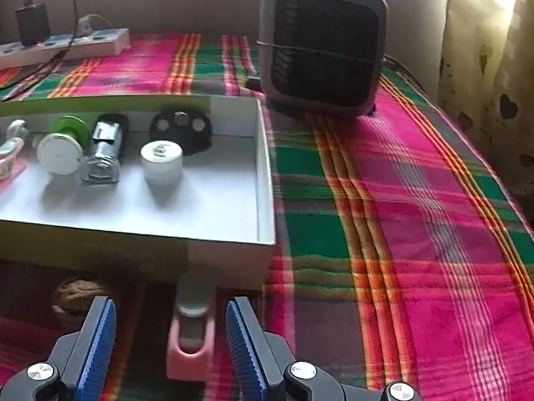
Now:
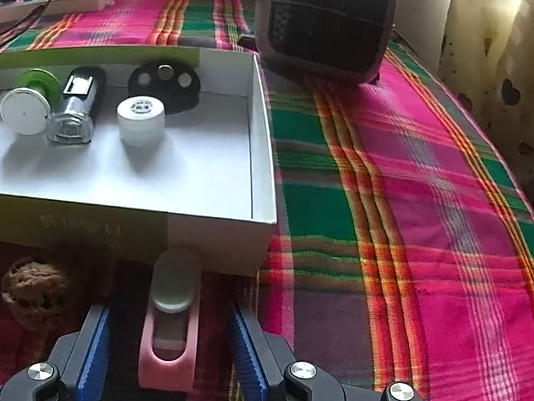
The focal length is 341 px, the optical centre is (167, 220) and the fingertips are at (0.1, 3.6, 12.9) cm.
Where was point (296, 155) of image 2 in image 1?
[296, 187]
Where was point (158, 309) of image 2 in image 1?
[182, 314]
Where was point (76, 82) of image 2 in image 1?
[103, 128]
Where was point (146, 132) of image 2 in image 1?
[167, 172]
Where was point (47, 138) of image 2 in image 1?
[80, 178]
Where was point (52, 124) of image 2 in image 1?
[84, 166]
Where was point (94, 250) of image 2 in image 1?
[126, 271]
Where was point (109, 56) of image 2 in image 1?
[131, 104]
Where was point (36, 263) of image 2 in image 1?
[82, 280]
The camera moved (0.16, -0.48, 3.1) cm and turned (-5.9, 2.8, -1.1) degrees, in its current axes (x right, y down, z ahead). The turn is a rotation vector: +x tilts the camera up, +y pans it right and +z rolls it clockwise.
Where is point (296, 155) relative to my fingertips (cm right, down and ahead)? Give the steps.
Match in image 1: (296, 187)
Lens distortion: small
Without the rotation = (296, 187) rotated by (5.9, -2.8, 1.1) degrees = (280, 154)
Parallax in x = 280 − 296 = -16 px
Pixels from centre = 280 − 167 = 113 px
Depth = (focal length × move right − pixels from centre × move ahead) / parallax = (341 × 0.16 − 113 × 3.1) / (-16) = (54.56 − 350.3) / (-16) = -295.74 / (-16) = 18.5 cm
Right of the camera ≈ 7.4 cm
Down from the camera ≈ -3.7 cm
From the fingertips = (right, down, depth) − fingertips = (7.4, -3.7, 18.5) − (0.1, 3.6, 12.9) = (7.3, -7.3, 5.6) cm
If I closed now, would that point be between the fingertips? no
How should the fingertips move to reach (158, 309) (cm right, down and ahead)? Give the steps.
Match in image 1: (182, 314)
Lens distortion: small
Without the rotation = (182, 314) rotated by (5.9, -2.8, 1.1) degrees = (164, 277)
Parallax in y = 277 − 309 = -32 px
Pixels from centre = 277 − 220 = 57 px
Depth = (focal length × move down − pixels from centre × move ahead) / parallax = (341 × (-0.48) − 57 × 3.1) / (-32) = (-163.68 − 176.7) / (-32) = -340.38 / (-32) = 10.6 cm
Right of the camera = (x − centre x) × depth / focal length = (158 − 167) × 10.6 / 341 = -0.3 cm
Down from the camera = (y − centre y) × depth / focal length = (309 − 220) × 10.6 / 341 = 2.8 cm
From the fingertips = (right, down, depth) − fingertips = (-0.3, 2.8, 10.6) − (0.1, 3.6, 12.9) = (-0.4, -0.8, -2.3) cm
If I closed now, would that point be between the fingertips? maybe
